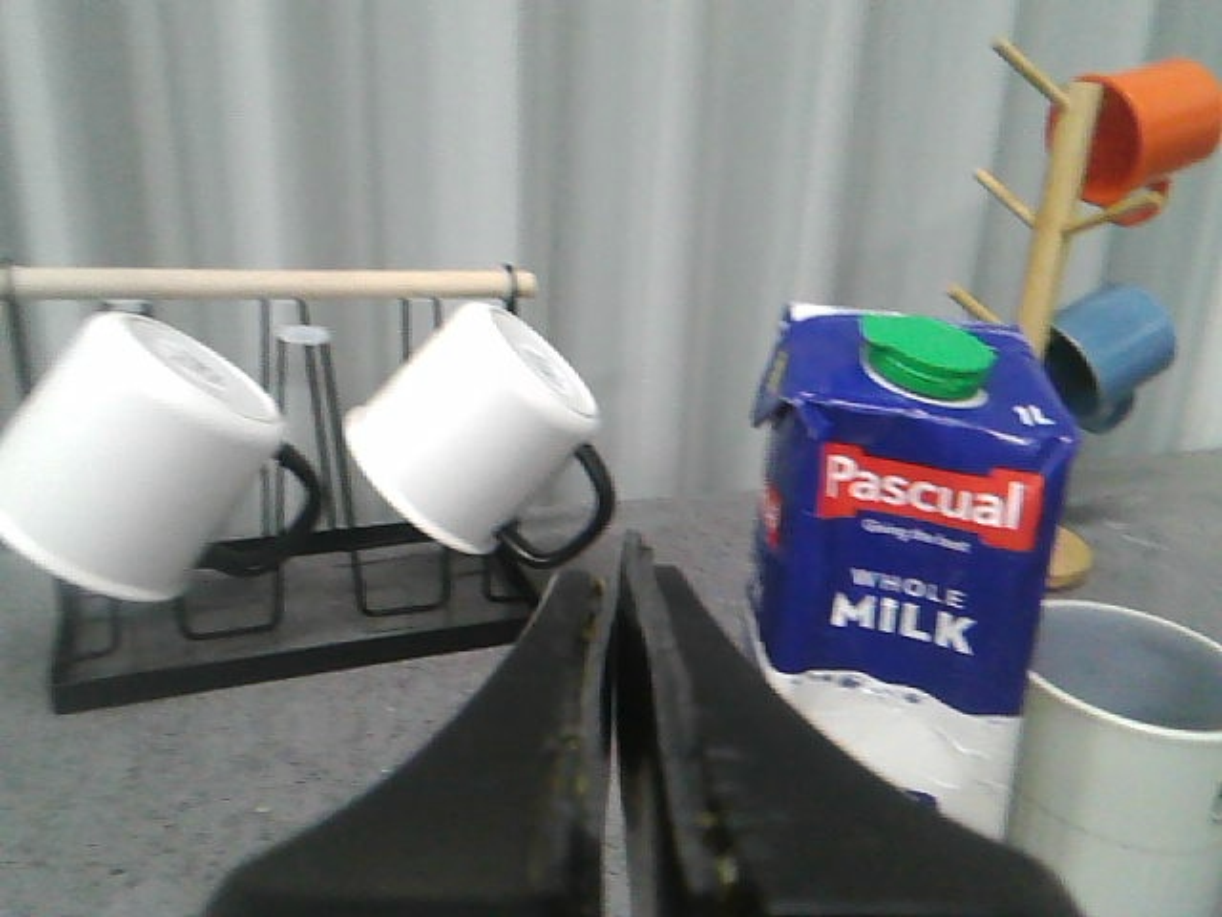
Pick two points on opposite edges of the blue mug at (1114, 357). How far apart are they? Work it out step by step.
Physical size ≈ 6.7 cm
Edges: (1077, 300), (1136, 389)
Apparent size = √((1136 - 1077)² + (389 - 300)²) = 107 px
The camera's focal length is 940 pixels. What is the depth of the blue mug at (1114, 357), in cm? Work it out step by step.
Distance from the camera = focal length · physical size / apparent size = 940 · 6.7 / 107 = 58.9 cm
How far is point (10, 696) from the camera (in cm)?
41.5
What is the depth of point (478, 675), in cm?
46.0
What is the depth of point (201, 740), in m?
0.397
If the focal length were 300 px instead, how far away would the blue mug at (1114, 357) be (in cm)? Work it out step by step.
Distance from the camera = focal length · physical size / apparent size = 300 · 6.7 / 107 = 18.8 cm
